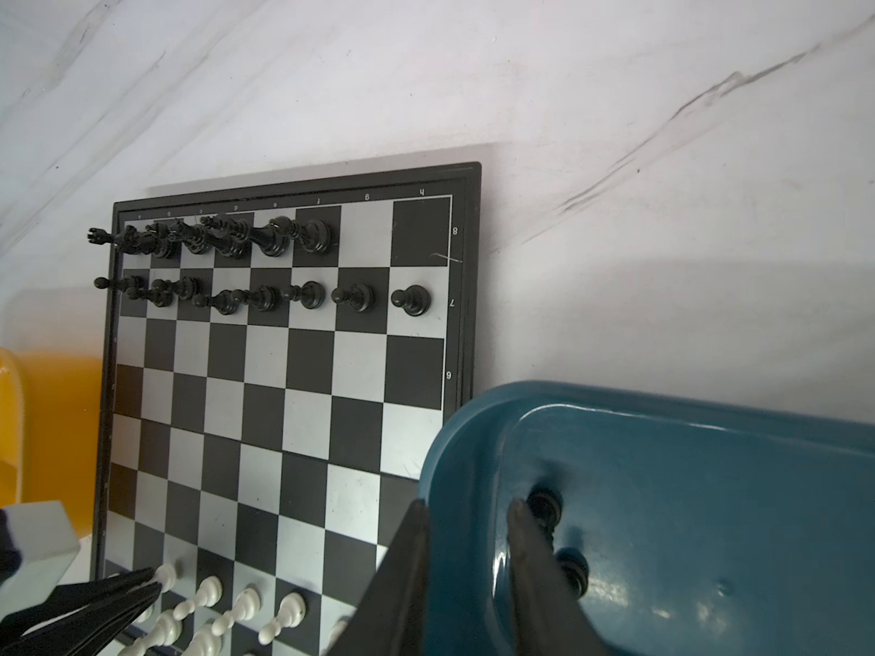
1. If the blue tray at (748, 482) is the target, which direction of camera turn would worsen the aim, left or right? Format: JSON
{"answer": "left"}
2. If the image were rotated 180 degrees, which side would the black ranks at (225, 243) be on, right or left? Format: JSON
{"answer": "right"}
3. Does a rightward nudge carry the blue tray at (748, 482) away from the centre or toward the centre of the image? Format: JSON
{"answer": "away from the centre"}
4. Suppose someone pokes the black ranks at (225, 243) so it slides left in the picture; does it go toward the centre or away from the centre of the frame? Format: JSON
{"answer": "away from the centre"}
